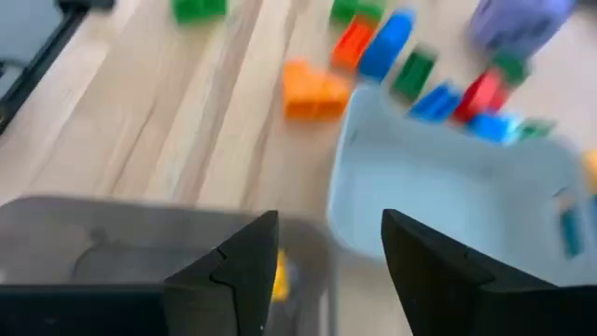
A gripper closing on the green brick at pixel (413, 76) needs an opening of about 3 cm.
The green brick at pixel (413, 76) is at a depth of 34 cm.
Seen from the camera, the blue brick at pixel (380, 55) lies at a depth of 33 cm.
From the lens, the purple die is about 36 cm away.
